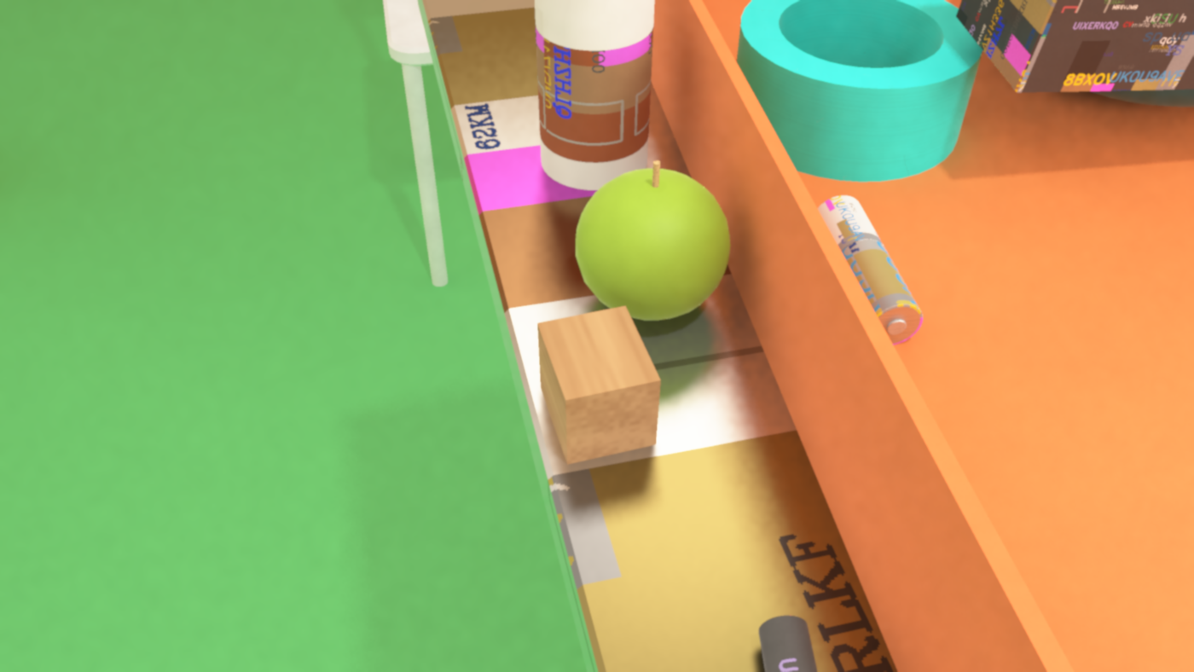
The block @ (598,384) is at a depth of 33.2 centimetres.
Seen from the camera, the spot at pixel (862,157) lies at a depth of 45.9 centimetres.
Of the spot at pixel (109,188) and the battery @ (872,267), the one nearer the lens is the battery @ (872,267).
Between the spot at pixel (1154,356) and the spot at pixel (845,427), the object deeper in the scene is the spot at pixel (1154,356).
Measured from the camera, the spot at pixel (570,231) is 44.5 centimetres away.
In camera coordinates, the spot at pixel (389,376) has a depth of 164.6 centimetres.
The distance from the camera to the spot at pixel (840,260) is 31.2 centimetres.
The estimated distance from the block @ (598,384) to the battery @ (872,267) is 12.8 centimetres.
